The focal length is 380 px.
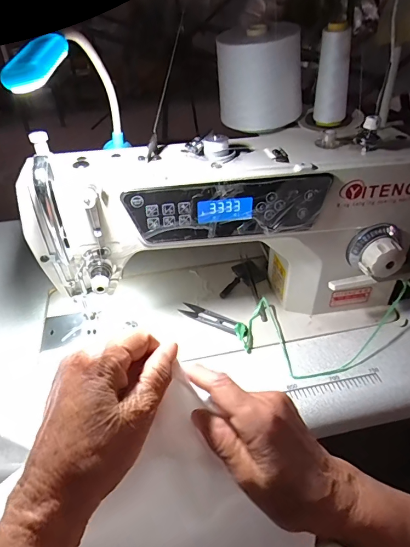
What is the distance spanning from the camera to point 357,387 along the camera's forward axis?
1.403ft

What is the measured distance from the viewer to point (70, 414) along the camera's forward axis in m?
0.208

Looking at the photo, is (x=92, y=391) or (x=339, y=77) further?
(x=339, y=77)

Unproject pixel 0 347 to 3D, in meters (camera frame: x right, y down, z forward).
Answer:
(-0.255, 0.093, 0.480)

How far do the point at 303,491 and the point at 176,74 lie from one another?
8.029 ft

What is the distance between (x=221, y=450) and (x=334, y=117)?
0.602 meters

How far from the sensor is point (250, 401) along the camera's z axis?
26.4cm

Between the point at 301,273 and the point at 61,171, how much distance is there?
294mm

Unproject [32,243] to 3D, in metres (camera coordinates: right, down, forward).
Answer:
(-0.171, -0.030, 0.382)

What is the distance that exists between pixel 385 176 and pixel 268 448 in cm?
29.3

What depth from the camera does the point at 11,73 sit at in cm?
22.6

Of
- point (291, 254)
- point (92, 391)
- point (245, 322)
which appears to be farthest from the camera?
point (245, 322)

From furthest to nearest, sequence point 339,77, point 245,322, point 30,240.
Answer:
1. point 339,77
2. point 245,322
3. point 30,240

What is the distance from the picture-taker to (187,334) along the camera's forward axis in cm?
49.8

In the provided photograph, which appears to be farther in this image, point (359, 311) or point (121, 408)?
point (359, 311)

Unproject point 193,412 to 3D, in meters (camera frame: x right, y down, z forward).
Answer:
(-0.008, 0.102, 0.282)

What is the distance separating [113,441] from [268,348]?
0.289 m

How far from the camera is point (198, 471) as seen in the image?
269mm

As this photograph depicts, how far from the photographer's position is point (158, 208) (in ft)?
1.231

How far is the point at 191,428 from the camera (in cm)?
27.9

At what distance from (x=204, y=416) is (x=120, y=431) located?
83 millimetres

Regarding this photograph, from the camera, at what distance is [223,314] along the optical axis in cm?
51.0

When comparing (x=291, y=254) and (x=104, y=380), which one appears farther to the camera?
(x=291, y=254)
